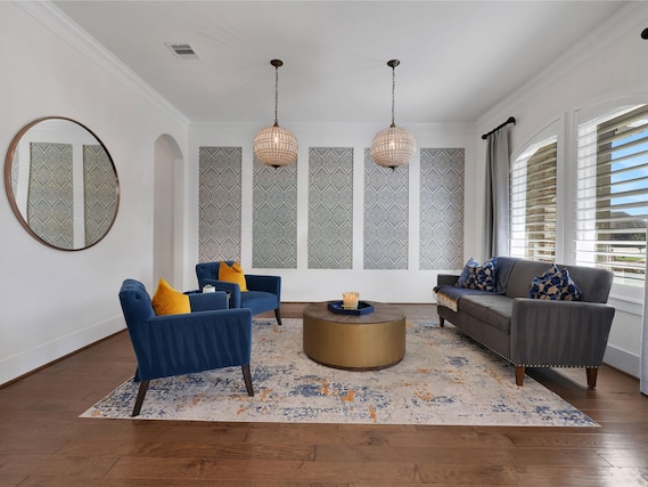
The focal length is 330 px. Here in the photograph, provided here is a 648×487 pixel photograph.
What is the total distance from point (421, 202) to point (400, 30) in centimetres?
310

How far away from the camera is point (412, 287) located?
5.73 meters

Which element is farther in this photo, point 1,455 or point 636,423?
point 636,423

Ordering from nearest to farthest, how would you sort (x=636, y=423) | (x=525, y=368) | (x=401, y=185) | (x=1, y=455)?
1. (x=1, y=455)
2. (x=636, y=423)
3. (x=525, y=368)
4. (x=401, y=185)

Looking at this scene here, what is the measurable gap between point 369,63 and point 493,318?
2948 millimetres

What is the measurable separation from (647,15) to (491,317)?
9.17 feet

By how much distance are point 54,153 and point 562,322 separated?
452 centimetres

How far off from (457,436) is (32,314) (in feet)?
11.2

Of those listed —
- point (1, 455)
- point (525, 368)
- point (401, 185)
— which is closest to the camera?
point (1, 455)

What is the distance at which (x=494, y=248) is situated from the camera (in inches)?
191

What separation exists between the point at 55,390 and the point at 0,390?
1.31ft

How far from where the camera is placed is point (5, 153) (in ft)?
8.41

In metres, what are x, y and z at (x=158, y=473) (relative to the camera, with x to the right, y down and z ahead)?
(-0.81, 1.13, 1.62)

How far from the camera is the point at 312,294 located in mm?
5763

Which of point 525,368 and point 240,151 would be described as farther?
point 240,151

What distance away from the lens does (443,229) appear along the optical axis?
574 cm

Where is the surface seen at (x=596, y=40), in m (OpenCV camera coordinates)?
(2.63, -1.96, 3.15)

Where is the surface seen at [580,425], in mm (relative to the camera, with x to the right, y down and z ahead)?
(1607, 1142, 2048)

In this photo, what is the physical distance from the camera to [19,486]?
1.54m

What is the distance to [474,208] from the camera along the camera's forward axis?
572 centimetres

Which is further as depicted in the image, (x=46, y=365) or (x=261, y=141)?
(x=261, y=141)

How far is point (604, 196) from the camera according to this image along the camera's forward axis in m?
3.16

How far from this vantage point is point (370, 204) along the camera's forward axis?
5.73m
